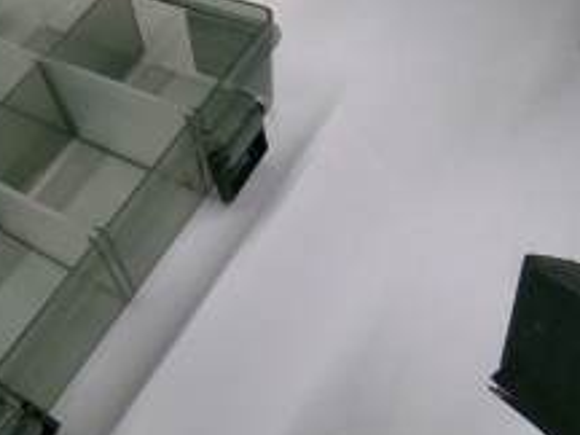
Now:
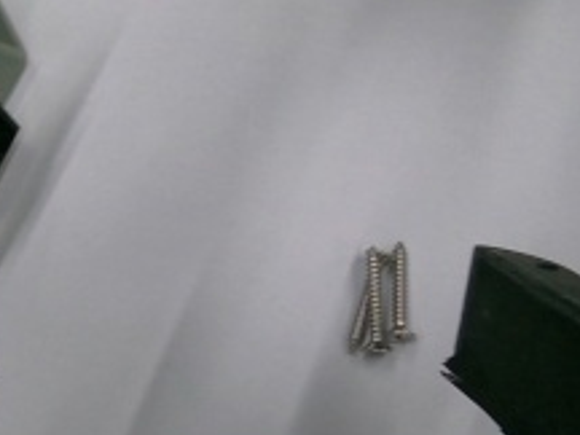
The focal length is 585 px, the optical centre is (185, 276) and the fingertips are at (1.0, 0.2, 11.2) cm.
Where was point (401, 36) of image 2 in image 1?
[571, 116]
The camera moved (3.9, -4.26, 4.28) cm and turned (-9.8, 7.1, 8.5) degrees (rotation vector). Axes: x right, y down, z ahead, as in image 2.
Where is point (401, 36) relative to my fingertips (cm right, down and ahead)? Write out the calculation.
Match in image 1: (571, 116)
Lens distortion: small
With the camera's turn undone = (571, 116) rotated by (9.8, -7.1, -8.5) degrees = (463, -34)
Parallax in y = -34 - 36 = -70 px
Pixels from centre = -34 - 276 = -310 px
Depth = (focal length · move down - pixels from centre · move ahead) / parallax = (585 · (-4.26) - (-310) · 4.28) / (-70) = (-2492.1 - (-1326.8)) / (-70) = -1165.3 / (-70) = 16.6 cm
Right of the camera = (x - centre x) · depth / focal length = (401 - 185) · 16.6 / 585 = 6.1 cm
Down from the camera = (y - centre y) · depth / focal length = (36 - 276) · 16.6 / 585 = -6.8 cm
From the fingertips = (right, down, depth) - fingertips = (6.1, -6.8, 16.6) - (1.0, 0.2, 11.2) = (5.1, -7.0, 5.4) cm
Would the fingertips close on that exact spot? no
